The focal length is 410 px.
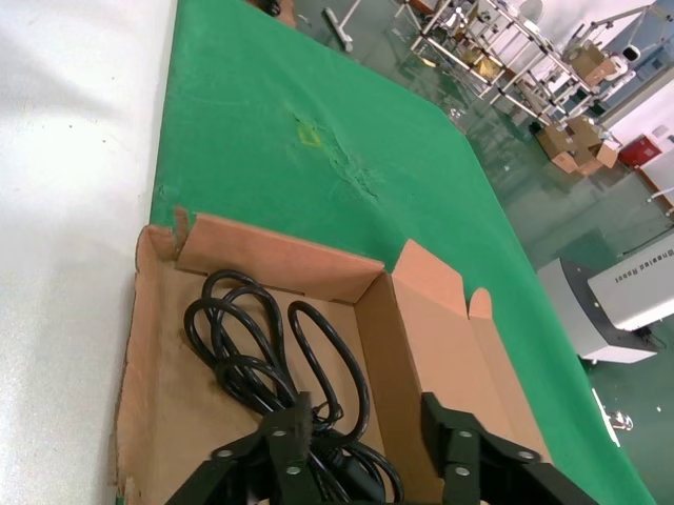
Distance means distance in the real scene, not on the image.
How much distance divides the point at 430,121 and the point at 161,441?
28.43 inches

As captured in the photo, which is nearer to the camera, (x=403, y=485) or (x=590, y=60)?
(x=403, y=485)

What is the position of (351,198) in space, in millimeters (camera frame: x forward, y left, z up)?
(498, -14, 68)

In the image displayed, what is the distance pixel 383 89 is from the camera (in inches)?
29.75

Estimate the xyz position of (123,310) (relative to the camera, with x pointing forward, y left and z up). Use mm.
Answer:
(280, 147, -38)

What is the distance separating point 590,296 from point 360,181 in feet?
6.664

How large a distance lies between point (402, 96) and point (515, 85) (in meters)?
4.608

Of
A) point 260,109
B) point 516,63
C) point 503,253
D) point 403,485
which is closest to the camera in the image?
point 403,485

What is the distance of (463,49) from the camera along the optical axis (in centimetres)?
418.3

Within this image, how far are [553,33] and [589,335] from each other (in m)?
3.848

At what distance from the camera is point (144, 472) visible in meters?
0.211

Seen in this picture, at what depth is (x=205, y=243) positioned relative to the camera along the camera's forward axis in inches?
11.84

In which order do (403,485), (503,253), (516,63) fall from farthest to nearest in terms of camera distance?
1. (516,63)
2. (503,253)
3. (403,485)

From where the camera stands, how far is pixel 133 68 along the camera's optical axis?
16.73 inches

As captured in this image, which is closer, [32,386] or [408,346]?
[32,386]

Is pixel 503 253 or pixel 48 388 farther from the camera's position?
pixel 503 253

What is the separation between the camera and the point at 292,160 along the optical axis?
0.478 metres

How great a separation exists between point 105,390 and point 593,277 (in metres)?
2.405

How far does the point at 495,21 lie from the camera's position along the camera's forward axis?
3.962m

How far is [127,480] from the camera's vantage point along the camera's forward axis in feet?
0.612

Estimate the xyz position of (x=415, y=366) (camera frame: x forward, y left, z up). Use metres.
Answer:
(0.328, -0.060, -0.089)

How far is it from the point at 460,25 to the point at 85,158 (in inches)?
180.46

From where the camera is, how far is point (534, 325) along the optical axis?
0.574m
